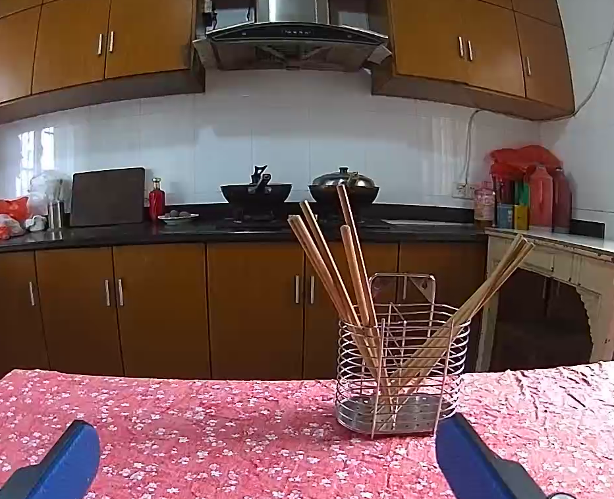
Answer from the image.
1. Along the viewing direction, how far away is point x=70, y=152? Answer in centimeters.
Around 192.8cm
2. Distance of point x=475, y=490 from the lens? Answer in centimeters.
Around 8.2cm
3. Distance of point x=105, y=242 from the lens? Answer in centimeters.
Around 145.0cm
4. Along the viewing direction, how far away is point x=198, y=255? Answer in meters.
Around 1.499m
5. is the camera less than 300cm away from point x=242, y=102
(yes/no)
Yes
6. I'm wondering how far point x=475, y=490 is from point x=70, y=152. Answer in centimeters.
Around 235.7cm
